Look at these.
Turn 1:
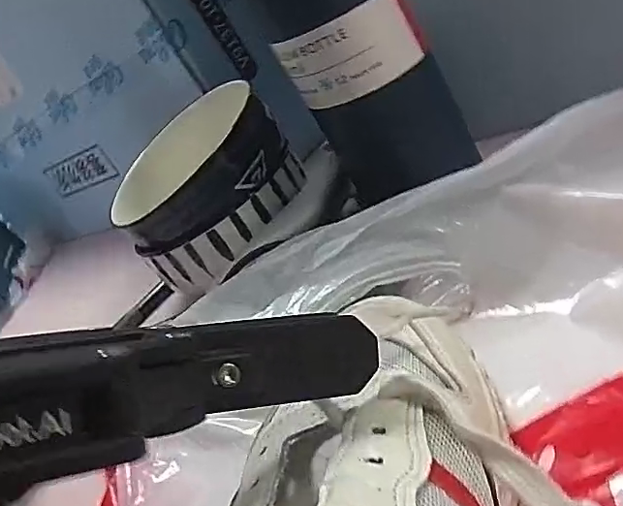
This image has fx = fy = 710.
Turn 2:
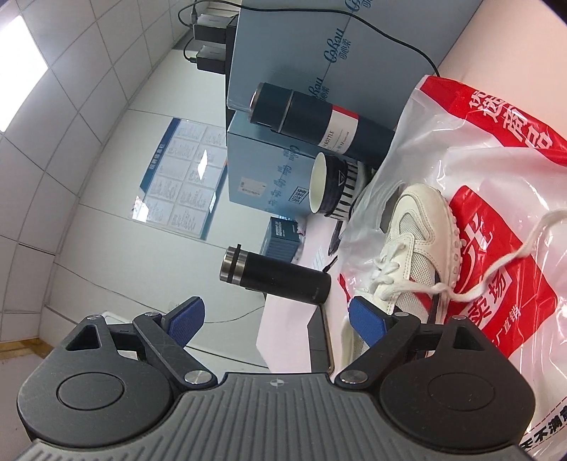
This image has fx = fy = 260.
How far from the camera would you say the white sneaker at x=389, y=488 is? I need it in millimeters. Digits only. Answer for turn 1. 124
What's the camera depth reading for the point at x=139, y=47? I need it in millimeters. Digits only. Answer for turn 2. 2107
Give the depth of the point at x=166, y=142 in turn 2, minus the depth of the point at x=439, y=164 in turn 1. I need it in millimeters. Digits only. 2135
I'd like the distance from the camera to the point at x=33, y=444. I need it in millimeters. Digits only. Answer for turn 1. 111
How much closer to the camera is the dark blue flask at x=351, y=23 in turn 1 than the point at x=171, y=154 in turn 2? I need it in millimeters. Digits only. 2153
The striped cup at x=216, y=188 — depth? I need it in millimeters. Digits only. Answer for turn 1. 391
